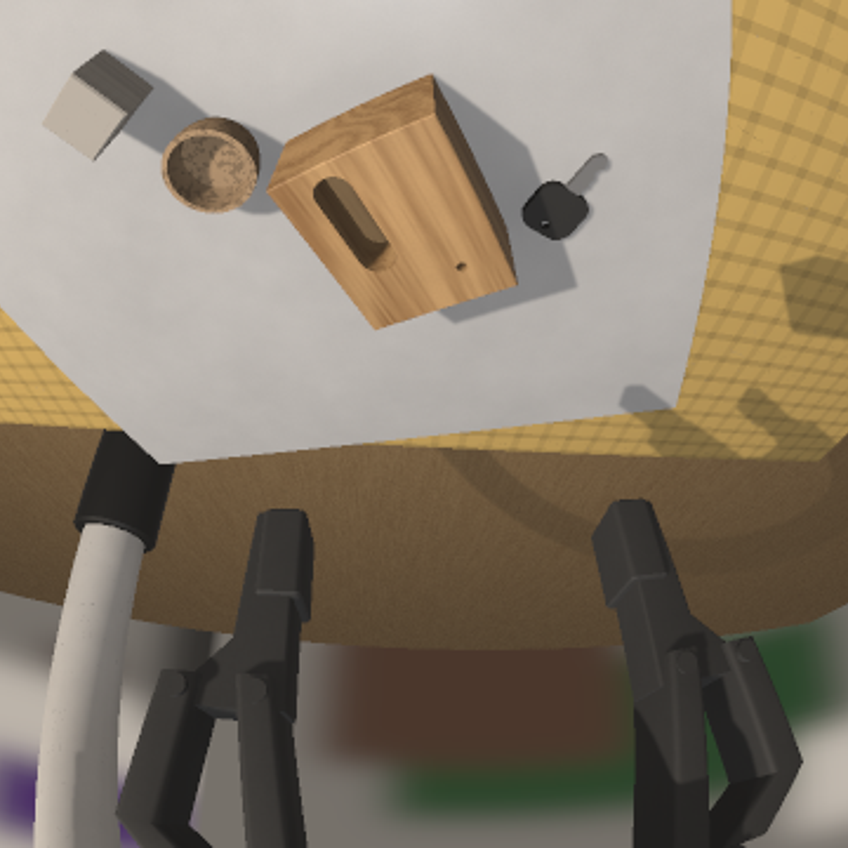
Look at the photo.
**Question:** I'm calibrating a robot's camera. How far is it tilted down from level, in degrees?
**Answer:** 34 deg.

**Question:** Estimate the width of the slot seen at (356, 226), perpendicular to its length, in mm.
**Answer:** 14 millimetres.

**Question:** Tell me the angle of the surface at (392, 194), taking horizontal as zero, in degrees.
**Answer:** 0 deg.

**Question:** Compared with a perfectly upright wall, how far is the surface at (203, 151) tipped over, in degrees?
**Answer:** 90 deg.

